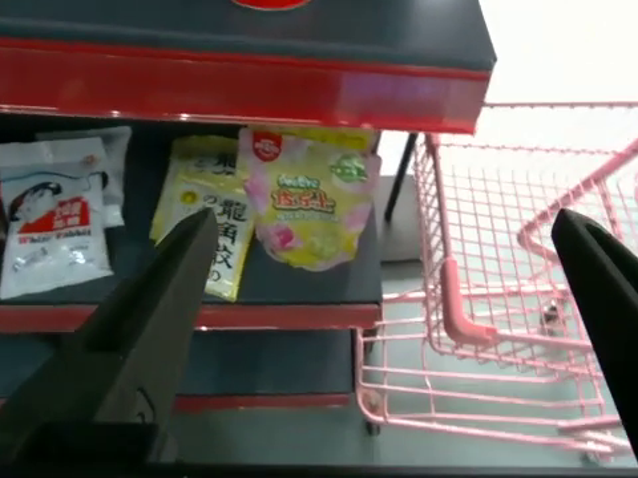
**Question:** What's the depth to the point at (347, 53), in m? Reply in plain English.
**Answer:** The depth of the point at (347, 53) is 0.251m.

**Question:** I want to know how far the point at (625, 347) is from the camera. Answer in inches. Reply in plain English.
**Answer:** The z-distance from the camera to the point at (625, 347) is 3.4in.

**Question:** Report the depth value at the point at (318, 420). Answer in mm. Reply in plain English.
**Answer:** The distance from the camera to the point at (318, 420) is 1029mm.

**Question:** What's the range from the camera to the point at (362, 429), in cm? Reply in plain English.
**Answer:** The point at (362, 429) is at a depth of 102.5cm.

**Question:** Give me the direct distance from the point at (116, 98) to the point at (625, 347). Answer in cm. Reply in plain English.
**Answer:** The Euclidean distance from the point at (116, 98) to the point at (625, 347) measures 27.1cm.

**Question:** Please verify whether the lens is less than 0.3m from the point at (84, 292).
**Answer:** No

